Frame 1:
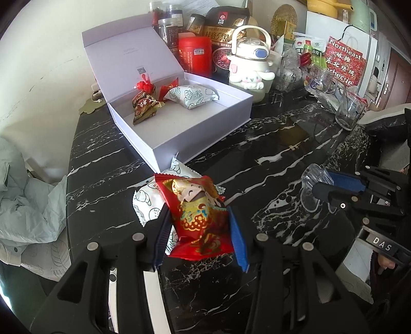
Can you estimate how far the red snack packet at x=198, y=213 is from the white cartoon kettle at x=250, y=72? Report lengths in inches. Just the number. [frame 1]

12

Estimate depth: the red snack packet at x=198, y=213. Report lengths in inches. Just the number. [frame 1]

4

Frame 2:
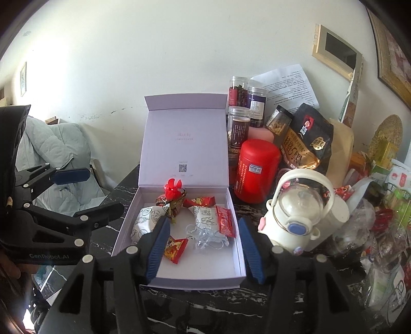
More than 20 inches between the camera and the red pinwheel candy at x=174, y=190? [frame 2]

No.

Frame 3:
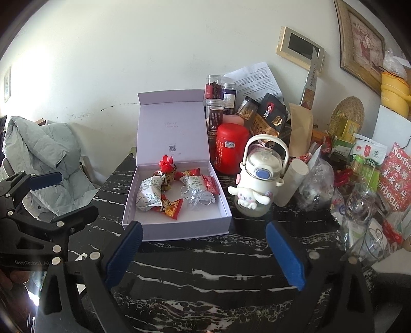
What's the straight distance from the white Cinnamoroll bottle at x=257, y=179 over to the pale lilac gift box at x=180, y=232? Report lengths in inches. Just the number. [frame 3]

8

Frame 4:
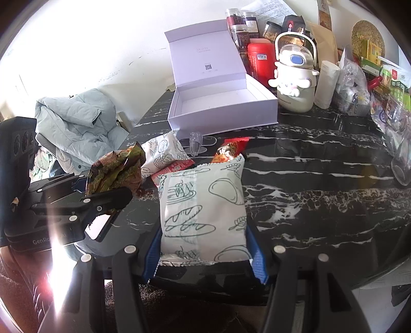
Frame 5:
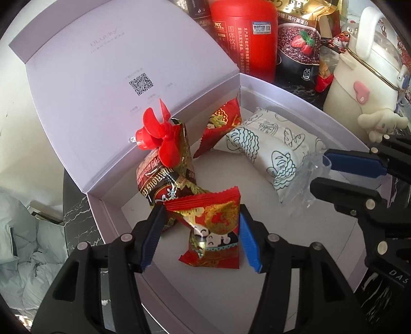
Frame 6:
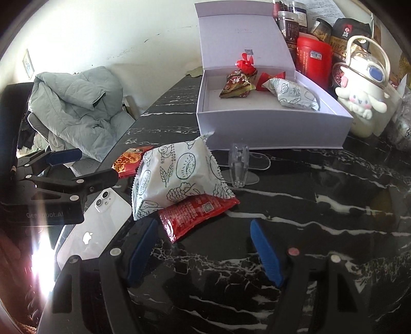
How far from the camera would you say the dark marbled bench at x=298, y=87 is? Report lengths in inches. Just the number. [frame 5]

9

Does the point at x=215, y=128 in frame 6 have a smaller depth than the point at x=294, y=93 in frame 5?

Yes.

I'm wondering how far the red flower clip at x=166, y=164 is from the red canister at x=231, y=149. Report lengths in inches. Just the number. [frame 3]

8

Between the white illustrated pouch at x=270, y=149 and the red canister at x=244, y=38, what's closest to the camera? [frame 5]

white illustrated pouch

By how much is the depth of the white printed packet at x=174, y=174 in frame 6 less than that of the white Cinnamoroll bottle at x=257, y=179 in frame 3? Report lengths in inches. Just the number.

7

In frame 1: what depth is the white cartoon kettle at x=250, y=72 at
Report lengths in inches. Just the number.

11

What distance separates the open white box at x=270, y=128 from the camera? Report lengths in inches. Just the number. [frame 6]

7

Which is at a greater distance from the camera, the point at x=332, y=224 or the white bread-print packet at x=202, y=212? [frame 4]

point at x=332, y=224

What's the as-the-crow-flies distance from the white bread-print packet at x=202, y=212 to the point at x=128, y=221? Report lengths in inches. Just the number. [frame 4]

7

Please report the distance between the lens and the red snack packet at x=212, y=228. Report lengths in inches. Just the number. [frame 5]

4

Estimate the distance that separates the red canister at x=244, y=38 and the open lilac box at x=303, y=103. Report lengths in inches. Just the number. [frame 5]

5

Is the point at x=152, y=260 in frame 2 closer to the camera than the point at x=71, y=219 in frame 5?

Yes.

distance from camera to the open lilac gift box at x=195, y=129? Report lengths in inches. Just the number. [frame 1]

9

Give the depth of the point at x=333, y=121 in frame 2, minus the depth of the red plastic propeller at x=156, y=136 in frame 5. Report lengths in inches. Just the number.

7

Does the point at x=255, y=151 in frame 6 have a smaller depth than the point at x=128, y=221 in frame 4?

Yes.

